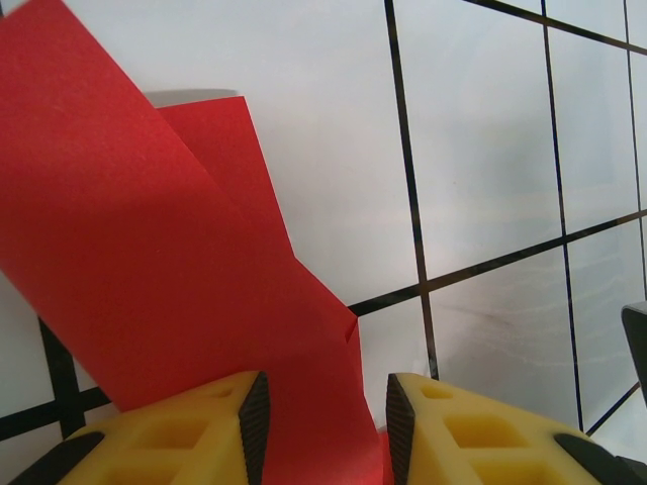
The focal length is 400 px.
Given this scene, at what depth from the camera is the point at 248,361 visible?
89 millimetres

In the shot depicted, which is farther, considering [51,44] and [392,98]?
[392,98]

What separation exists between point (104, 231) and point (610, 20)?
277 millimetres

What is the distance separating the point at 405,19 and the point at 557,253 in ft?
0.41

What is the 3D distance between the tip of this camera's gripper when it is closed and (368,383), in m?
0.03

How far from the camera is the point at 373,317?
118 mm

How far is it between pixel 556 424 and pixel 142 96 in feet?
0.31

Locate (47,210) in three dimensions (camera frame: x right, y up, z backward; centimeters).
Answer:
(-4.8, 0.6, -6.9)

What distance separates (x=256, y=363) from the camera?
0.09 metres

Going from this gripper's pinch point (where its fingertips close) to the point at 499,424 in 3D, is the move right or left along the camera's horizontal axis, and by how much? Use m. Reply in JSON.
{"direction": "right", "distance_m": 0.030}

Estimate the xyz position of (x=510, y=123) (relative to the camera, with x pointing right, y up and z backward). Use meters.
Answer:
(0.076, 0.049, -0.161)

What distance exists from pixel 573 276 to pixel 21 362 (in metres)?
0.21

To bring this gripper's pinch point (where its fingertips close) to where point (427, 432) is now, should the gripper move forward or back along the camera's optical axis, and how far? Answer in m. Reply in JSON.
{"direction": "back", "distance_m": 0.029}

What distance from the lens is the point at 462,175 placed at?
143 mm

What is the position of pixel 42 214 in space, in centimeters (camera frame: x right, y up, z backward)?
(-4.8, 0.5, -6.8)

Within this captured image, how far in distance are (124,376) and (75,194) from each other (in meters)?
0.04

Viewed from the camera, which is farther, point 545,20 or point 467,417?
point 545,20

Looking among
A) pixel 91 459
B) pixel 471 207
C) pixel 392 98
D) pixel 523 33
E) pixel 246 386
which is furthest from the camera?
pixel 523 33

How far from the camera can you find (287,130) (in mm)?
102

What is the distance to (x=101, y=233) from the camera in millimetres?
73

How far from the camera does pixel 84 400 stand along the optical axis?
76mm

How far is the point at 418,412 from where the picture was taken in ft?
0.23

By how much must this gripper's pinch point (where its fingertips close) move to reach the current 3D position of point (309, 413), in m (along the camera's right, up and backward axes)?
(-0.004, -0.008, -0.005)

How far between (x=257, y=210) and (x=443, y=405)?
56 mm

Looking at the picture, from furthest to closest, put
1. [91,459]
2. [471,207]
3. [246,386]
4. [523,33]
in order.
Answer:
[523,33] → [471,207] → [246,386] → [91,459]

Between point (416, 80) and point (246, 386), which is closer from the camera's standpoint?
point (246, 386)

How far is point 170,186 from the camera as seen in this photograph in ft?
0.26
